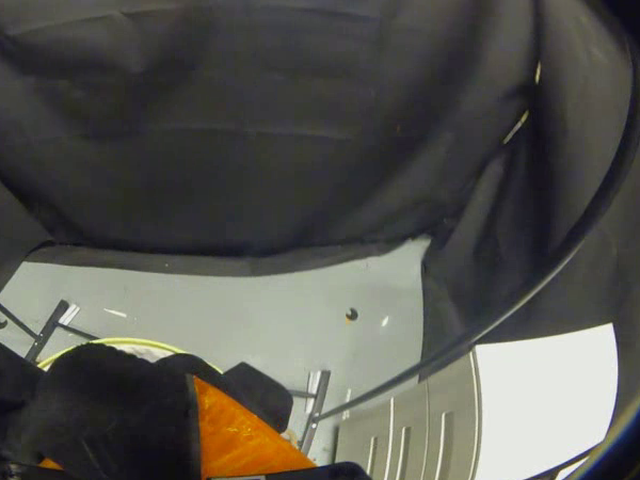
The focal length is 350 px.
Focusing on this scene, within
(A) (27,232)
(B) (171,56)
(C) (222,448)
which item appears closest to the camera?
(C) (222,448)

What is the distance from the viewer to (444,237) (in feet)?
4.12

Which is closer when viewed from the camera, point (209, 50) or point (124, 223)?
point (209, 50)

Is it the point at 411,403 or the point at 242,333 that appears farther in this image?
the point at 242,333

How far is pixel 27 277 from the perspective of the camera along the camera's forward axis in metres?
0.90

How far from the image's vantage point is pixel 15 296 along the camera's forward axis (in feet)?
2.74

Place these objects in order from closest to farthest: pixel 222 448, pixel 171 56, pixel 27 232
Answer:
pixel 222 448 → pixel 171 56 → pixel 27 232

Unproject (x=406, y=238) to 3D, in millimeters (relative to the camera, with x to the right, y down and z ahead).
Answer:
(351, -7, 1324)

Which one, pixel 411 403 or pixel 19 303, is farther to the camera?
pixel 19 303

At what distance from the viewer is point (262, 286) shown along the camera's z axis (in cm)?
110.6

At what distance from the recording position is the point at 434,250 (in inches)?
50.49

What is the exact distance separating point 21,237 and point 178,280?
23.14 inches

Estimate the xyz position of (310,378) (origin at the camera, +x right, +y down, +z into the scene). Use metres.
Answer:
(0.004, 0.433, 0.895)

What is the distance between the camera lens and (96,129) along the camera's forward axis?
2.268ft

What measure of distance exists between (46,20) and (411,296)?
4.658 ft

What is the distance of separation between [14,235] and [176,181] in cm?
61.2

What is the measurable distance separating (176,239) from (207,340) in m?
0.41

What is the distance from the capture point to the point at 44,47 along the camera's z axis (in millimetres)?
474

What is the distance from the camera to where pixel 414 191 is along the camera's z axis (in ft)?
3.67

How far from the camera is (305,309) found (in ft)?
3.52

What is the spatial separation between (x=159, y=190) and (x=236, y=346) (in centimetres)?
57.1

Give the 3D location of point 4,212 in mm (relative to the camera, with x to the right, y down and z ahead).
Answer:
(-944, -102, 702)

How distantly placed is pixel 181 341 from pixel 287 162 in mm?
660
